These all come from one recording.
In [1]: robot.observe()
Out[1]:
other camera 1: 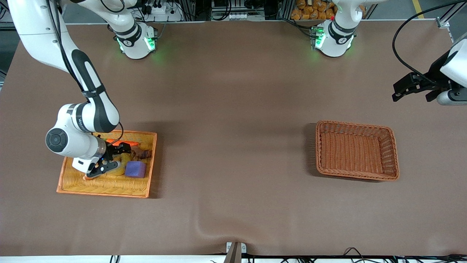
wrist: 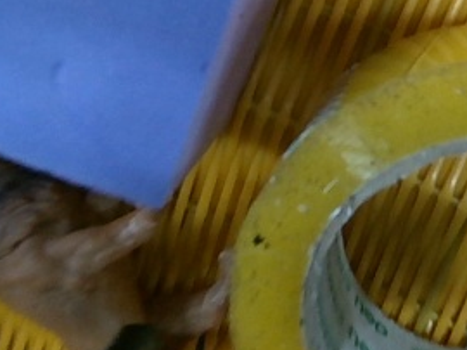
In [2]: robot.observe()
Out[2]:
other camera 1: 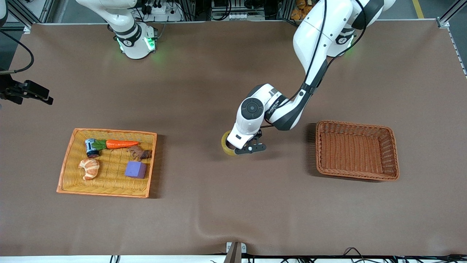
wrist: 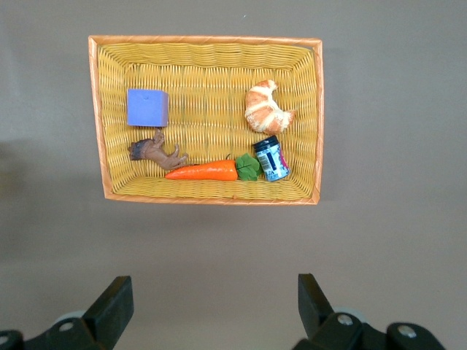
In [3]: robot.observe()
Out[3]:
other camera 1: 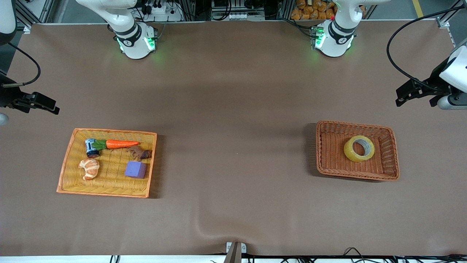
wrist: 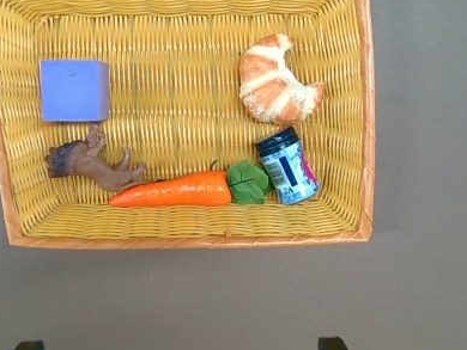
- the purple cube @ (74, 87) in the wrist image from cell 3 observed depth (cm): 46.6
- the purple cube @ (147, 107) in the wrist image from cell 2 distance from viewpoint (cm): 48.6
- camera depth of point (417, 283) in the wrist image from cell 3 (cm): 57.2
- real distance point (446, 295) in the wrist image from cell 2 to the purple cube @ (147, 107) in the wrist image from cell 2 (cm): 72.0
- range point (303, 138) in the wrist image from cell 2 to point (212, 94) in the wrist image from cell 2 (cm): 19.1
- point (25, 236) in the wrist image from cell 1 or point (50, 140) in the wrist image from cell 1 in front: point (50, 140) in the wrist image from cell 1
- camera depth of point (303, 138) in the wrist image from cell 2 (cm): 53.2
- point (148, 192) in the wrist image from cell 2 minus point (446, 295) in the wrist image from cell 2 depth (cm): -7.8
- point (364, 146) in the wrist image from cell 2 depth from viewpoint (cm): 55.3
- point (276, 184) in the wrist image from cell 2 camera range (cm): 54.7
